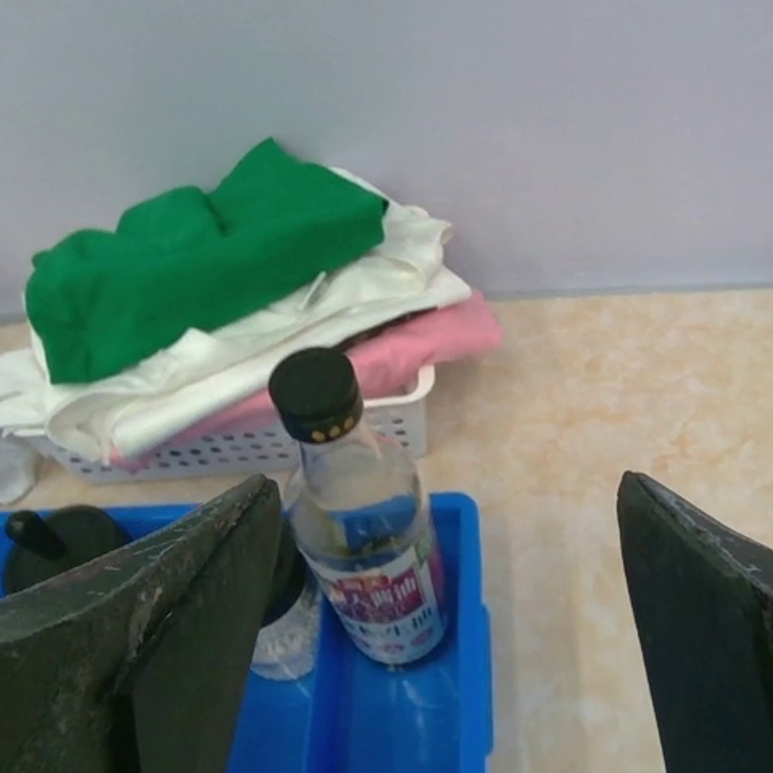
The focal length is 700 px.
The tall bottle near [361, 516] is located 15.4 centimetres from the end effector's fingertips.
